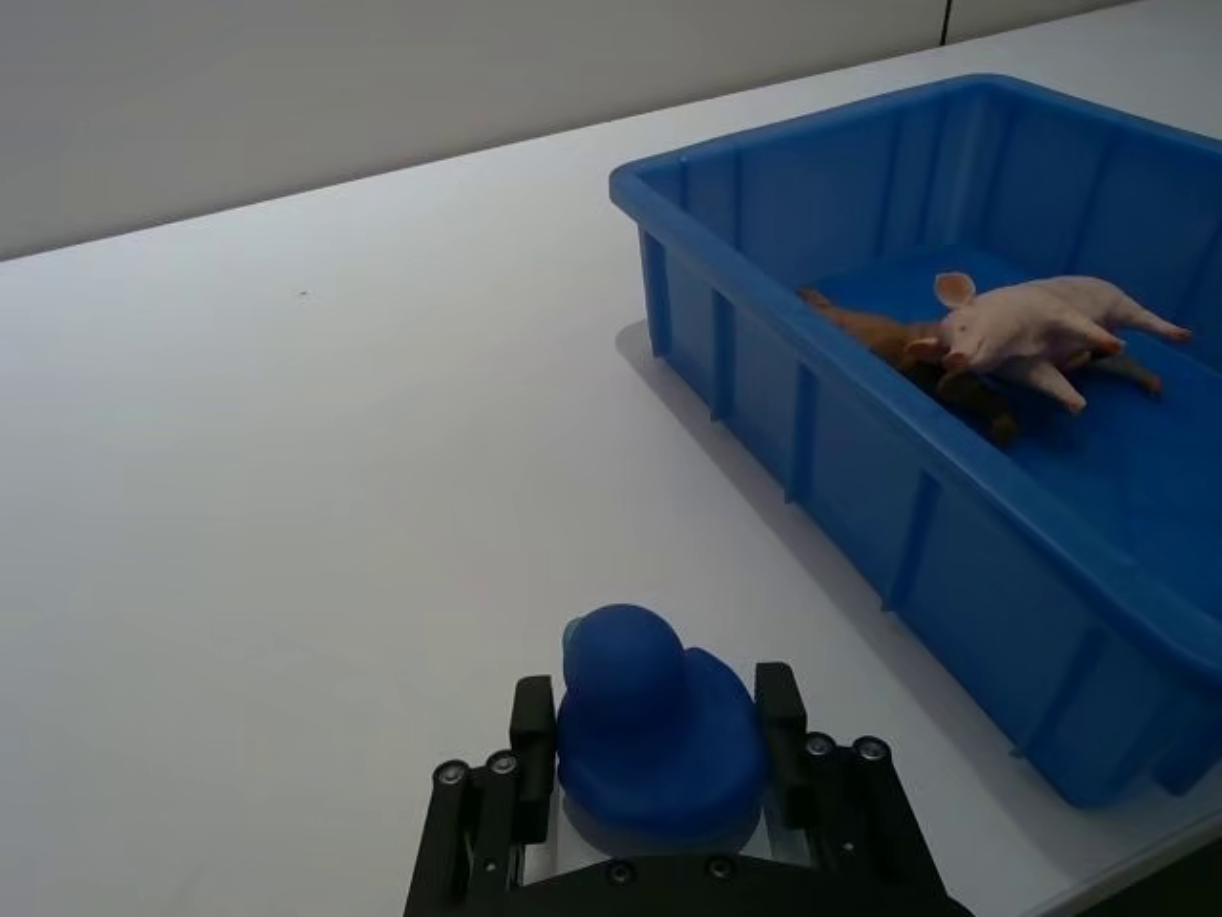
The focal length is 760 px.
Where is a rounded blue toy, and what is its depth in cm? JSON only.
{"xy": [659, 736], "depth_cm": 14.1}
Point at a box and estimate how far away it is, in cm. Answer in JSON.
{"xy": [800, 153], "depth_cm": 26.8}
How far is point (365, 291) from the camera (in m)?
0.343
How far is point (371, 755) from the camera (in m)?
0.186
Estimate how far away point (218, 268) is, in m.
0.367
